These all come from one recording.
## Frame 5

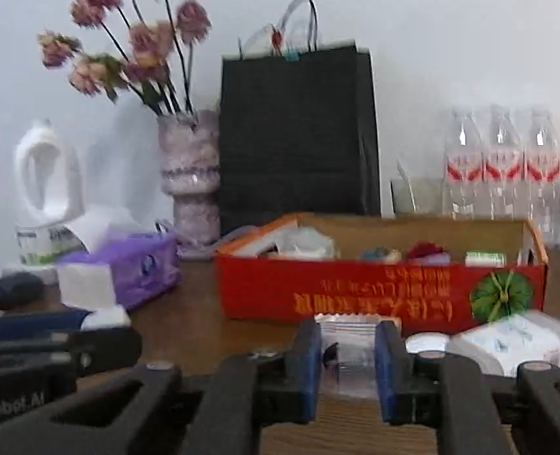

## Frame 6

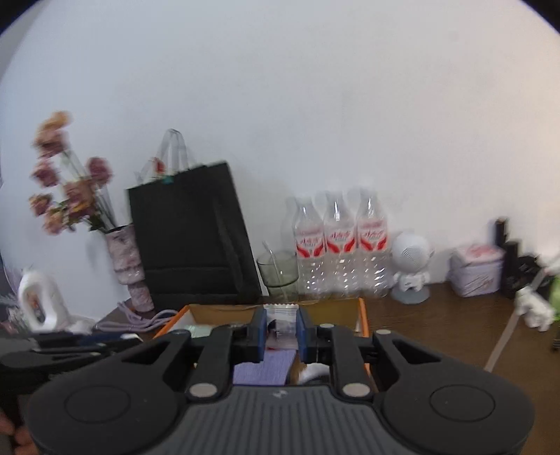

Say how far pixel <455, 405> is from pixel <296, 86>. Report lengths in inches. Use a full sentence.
distance from pixel <455, 405> to pixel <296, 86> is roughly 21.8 in
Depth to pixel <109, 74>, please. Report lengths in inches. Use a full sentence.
The distance between the lens and pixel <109, 74> is 21.0 in.
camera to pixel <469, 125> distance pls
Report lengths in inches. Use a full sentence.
Pixel <469, 125> appears at a camera distance of 14.9 in.
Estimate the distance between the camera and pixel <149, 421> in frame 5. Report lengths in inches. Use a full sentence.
The depth at pixel <149, 421> in frame 5 is 2.9 in.
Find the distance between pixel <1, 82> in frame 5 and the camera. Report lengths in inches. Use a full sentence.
The z-distance from the camera to pixel <1, 82> in frame 5 is 50.5 in.
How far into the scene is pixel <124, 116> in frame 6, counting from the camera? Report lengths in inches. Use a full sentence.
The depth at pixel <124, 116> in frame 6 is 22.4 in.
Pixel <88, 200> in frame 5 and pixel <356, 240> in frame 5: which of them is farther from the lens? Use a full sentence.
Looking at pixel <88, 200> in frame 5 and pixel <356, 240> in frame 5, the one further back is pixel <88, 200> in frame 5.
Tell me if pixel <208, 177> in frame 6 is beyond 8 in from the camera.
yes
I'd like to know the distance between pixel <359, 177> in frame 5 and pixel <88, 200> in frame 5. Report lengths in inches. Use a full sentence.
The estimated distance from pixel <88, 200> in frame 5 to pixel <359, 177> in frame 5 is 29.5 in.
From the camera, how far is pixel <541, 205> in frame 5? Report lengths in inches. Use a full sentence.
The z-distance from the camera to pixel <541, 205> in frame 5 is 26.0 in.
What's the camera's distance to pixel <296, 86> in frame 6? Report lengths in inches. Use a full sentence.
The estimated depth of pixel <296, 86> in frame 6 from the camera is 17.8 in.
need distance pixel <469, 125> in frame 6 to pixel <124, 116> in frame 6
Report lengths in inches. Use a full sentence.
The actual distance between pixel <469, 125> in frame 6 and pixel <124, 116> in frame 6 is close to 33.9 in.
